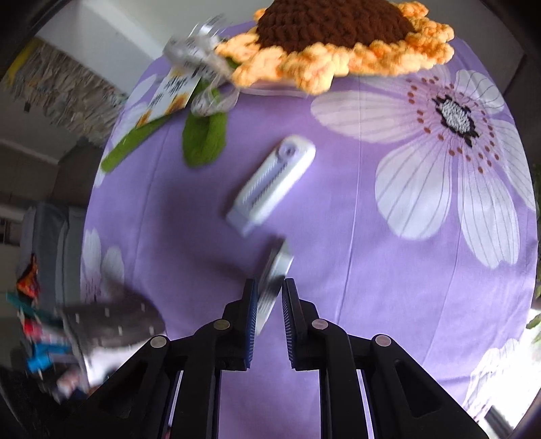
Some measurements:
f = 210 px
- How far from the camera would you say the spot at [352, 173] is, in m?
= 0.132
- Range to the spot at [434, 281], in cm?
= 10.3
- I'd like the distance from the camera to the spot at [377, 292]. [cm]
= 11.6
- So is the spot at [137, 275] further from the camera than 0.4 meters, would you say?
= nope
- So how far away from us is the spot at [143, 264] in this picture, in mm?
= 180
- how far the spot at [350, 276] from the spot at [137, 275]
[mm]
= 197
